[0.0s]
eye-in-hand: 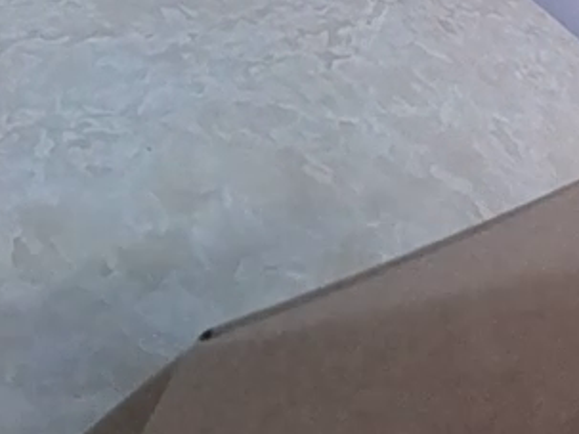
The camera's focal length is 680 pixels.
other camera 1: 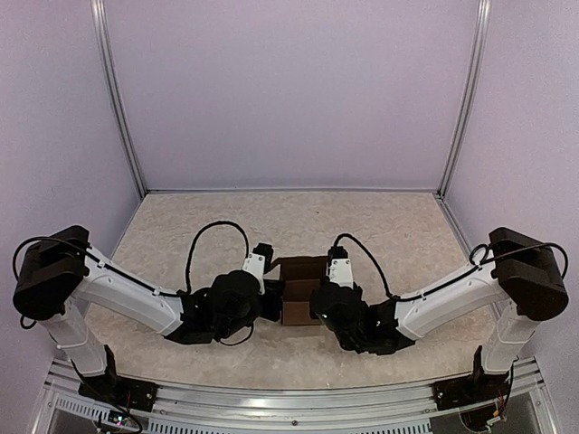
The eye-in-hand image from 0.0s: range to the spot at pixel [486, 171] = 37.4cm
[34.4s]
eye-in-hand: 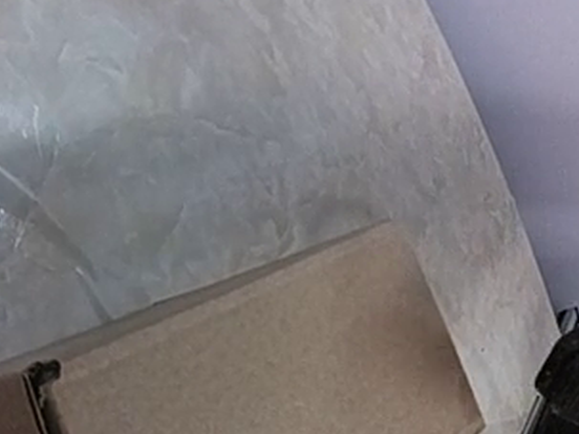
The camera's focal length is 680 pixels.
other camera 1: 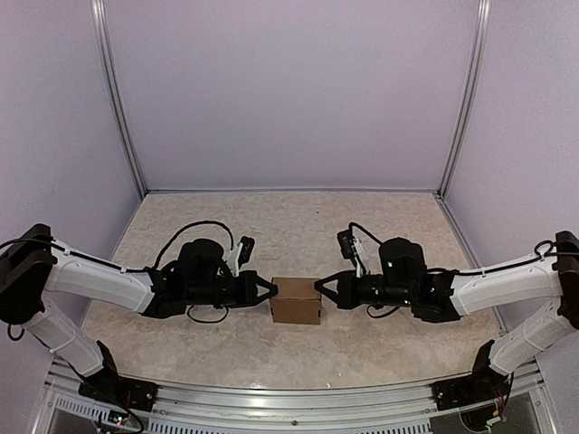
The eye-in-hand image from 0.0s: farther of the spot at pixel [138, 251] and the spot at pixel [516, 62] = the spot at pixel [516, 62]
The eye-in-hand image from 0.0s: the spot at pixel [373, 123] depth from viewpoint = 36.9cm
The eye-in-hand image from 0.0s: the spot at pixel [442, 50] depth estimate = 46.3cm
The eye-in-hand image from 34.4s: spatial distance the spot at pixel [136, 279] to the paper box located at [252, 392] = 13.1cm
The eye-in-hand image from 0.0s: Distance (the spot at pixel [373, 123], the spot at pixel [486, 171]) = 7.0cm
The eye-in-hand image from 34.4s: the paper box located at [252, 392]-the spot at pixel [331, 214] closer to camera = the paper box located at [252, 392]
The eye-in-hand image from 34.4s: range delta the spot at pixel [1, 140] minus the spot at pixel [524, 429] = -27.5cm
